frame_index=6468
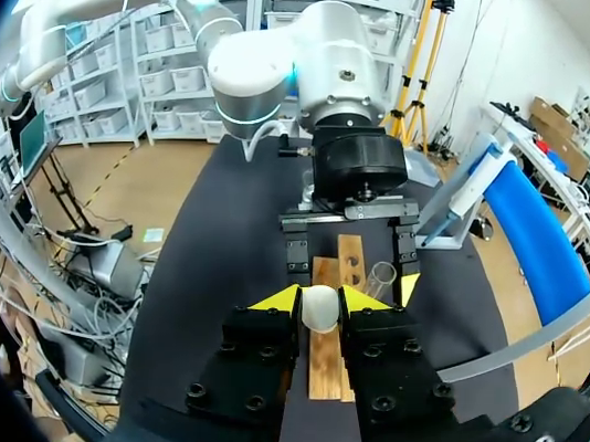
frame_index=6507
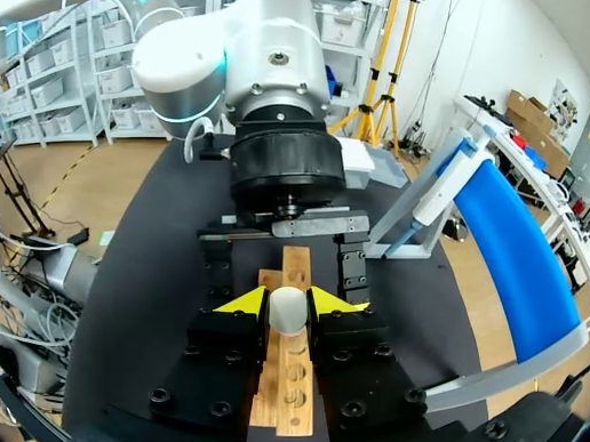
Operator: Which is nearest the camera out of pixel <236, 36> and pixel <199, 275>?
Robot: Pixel <236, 36>.
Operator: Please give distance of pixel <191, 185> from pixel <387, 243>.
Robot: 17.2 inches.
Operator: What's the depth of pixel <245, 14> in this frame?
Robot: 6.4 inches.
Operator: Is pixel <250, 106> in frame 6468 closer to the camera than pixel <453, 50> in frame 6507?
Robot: Yep.
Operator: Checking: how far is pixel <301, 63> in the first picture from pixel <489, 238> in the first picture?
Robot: 78.7 inches.
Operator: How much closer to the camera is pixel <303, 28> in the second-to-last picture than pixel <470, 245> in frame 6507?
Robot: 52.2 inches.
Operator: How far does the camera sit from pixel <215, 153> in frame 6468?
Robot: 25.2 inches.
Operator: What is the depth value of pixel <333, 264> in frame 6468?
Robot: 15.6 inches.
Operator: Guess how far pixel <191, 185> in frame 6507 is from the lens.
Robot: 19.8 inches.
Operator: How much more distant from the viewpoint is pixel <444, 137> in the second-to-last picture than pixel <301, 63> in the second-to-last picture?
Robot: 76.0 inches.
